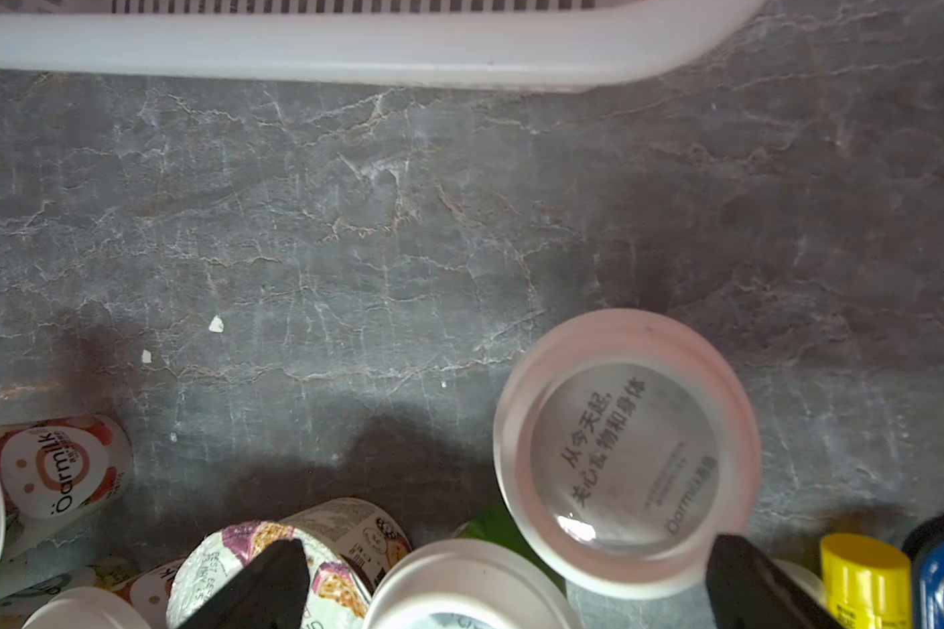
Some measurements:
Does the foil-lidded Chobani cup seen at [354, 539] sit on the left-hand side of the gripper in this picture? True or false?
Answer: True.
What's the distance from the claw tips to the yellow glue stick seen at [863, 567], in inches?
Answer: 5.5
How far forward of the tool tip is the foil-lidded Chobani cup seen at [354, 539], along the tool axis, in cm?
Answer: 6.0
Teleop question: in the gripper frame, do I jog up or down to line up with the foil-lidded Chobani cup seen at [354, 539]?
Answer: down
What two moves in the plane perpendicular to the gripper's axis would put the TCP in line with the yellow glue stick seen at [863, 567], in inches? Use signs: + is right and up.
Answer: [4.9, -2.1]
